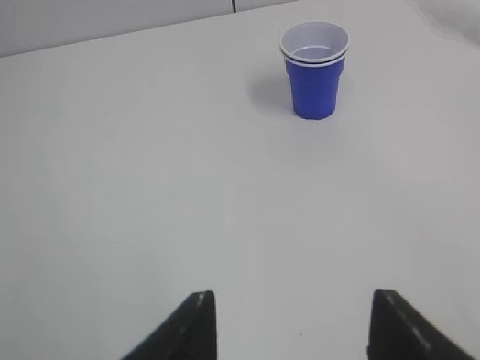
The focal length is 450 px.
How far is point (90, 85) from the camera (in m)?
0.579
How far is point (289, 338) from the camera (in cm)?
35.8
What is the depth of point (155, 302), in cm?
38.4
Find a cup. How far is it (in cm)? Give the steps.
Location: (313, 46)
Endpoints: (314, 22), (314, 119)
Apparent size = 119 - 22 = 97 px
True size: about 10.4 cm
Distance from the camera = focal length * true size / apparent size = 450 * 10.4 / 97 = 48.2 cm
